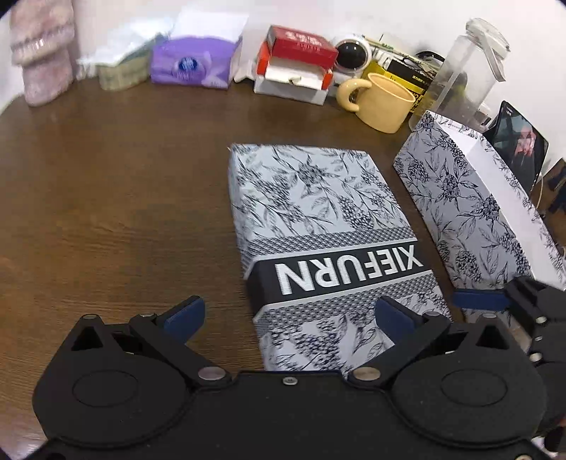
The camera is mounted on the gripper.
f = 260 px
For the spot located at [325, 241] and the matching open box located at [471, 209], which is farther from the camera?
matching open box
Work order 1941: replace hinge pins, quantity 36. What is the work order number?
The work order number is 1941.
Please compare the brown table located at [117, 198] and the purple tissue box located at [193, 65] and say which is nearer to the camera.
brown table
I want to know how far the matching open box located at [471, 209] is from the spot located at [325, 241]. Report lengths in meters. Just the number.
0.179
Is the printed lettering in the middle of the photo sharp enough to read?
Yes, the large white letters are sharp and easy to read.
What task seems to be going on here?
A gripper seems to be reaching for a patterned box on the table, perhaps to pick it up or move it.
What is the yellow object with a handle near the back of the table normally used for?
It looks like a mug, which is normally used for drinking hot drinks such as coffee or tea.
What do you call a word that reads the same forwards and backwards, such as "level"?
It is called a palindrome.
